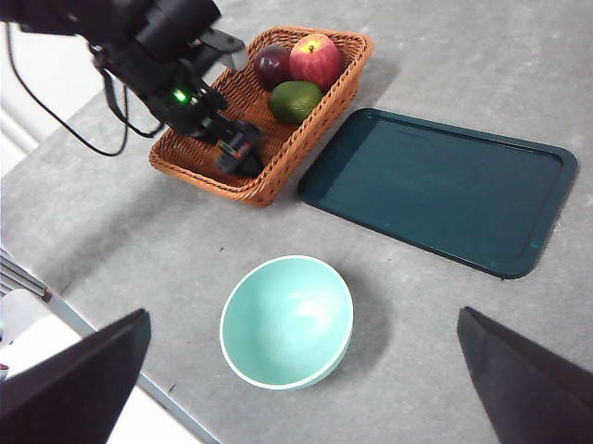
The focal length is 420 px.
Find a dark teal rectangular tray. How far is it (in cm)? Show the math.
Location: (436, 189)
Edges: (332, 139), (554, 221)
Size in pixels = sqrt((554 - 332)^2 + (221 - 139)^2) = 237 px
Real size ≈ 26.7 cm
Distance from the camera = focal length * real size / size in pixels = 420 * 26.7 / 237 = 47.3 cm
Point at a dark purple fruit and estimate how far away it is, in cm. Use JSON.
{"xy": [273, 66], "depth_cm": 56.5}
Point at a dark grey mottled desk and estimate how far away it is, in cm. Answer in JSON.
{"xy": [444, 55], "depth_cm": 57.8}
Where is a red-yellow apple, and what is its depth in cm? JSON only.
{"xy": [314, 57], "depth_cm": 53.2}
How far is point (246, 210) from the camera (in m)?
0.52
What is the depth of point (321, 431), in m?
0.35
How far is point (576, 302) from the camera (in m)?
0.35
